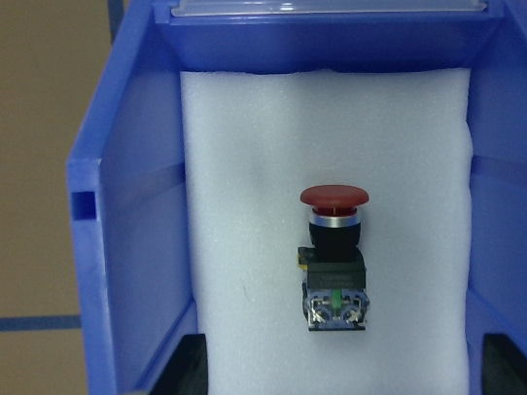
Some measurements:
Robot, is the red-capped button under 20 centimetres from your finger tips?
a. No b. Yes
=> b.
